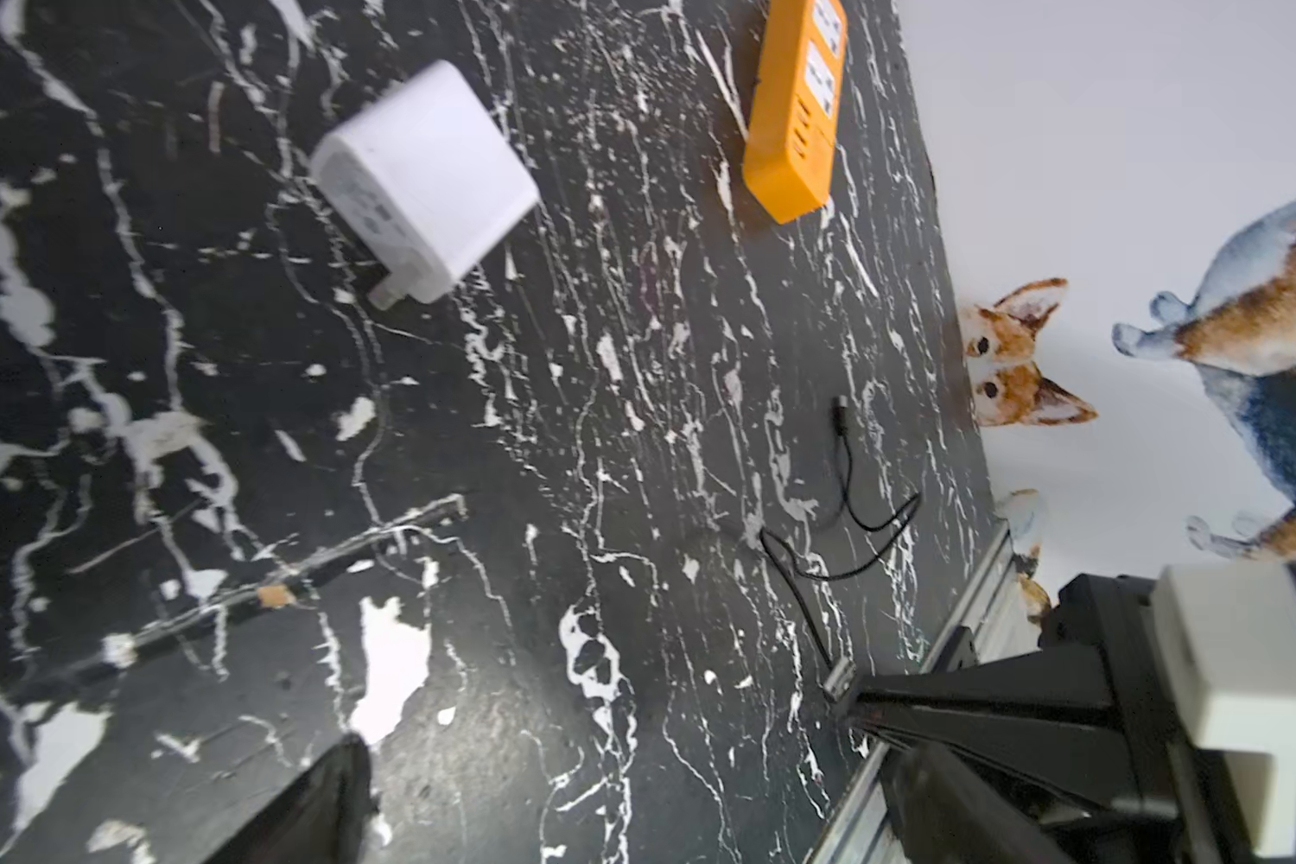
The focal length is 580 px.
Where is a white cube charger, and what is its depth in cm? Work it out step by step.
Location: (416, 169)
Opposite edges: (357, 233), (502, 135)
Size in the image = √((502 − 357)² + (233 − 135)²) = 175 px
Real size ≈ 5.6 cm
Depth = focal length × real size / size in the image = 580 × 5.6 / 175 = 18.6 cm
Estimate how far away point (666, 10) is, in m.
0.312
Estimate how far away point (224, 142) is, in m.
0.164
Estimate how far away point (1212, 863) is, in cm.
15.7
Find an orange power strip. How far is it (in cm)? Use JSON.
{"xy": [803, 54], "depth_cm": 35.5}
